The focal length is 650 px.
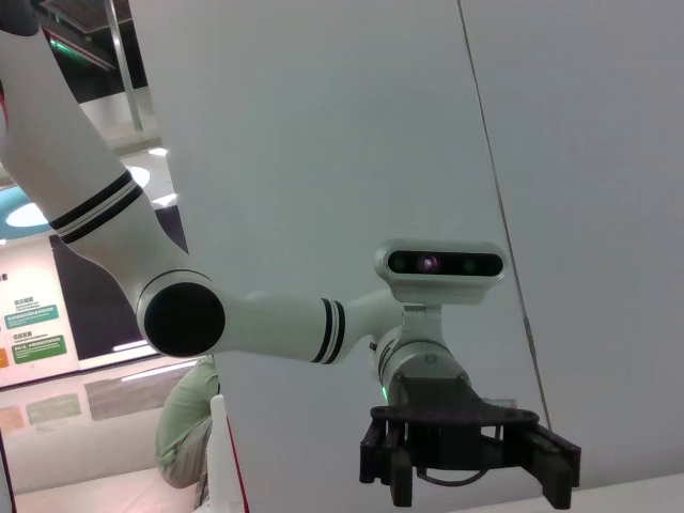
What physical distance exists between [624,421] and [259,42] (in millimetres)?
606

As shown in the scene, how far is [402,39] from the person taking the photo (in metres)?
0.748

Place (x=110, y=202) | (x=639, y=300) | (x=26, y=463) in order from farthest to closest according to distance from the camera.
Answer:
1. (x=26, y=463)
2. (x=639, y=300)
3. (x=110, y=202)

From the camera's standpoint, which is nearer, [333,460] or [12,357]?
[333,460]

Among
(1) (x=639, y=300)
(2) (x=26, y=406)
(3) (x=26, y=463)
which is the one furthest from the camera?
(2) (x=26, y=406)

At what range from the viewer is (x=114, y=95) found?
141.02 inches

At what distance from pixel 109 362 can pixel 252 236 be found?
411.8 cm

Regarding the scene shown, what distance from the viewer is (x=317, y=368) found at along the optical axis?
77.9 centimetres

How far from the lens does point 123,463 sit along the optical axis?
9.702 feet

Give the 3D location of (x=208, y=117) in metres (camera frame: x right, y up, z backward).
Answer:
(-0.167, 0.169, -0.772)

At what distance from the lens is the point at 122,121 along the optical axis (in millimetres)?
3575

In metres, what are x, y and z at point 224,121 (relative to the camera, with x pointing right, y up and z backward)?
(-0.148, 0.163, -0.770)

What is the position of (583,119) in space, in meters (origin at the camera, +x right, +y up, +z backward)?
(0.259, 0.155, -0.723)

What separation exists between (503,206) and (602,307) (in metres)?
0.158

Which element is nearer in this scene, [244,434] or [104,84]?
[244,434]

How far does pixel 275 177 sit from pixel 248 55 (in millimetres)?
147

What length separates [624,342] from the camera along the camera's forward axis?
735mm

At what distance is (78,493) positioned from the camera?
2.683m

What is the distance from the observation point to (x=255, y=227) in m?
0.769

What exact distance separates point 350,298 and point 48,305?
14.165 feet

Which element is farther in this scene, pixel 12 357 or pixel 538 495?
pixel 12 357

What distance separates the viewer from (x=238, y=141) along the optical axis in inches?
30.27

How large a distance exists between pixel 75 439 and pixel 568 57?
336.9cm
